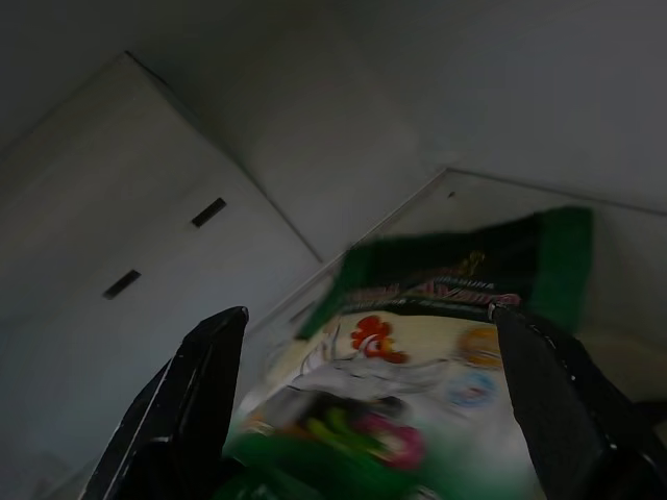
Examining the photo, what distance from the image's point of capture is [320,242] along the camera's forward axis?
358mm

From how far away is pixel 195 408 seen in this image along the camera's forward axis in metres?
0.073

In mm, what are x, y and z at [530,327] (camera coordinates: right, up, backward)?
(41, -17, -87)

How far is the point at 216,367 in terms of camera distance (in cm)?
8.4

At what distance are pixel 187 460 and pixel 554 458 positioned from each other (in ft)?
0.212

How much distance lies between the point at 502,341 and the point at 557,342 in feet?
0.060

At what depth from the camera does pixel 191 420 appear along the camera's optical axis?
0.071 m

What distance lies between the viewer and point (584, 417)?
69 mm

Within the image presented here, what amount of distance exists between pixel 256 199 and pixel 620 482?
29.5cm

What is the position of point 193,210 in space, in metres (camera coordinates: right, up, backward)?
(-0.107, 0.026, -0.323)

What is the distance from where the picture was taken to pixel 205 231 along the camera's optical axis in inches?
12.98

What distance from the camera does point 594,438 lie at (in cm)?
6.6

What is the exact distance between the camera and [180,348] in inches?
3.30

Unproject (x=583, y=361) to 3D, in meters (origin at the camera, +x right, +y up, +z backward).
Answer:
(0.046, -0.022, -0.078)

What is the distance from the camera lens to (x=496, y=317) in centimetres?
10.3
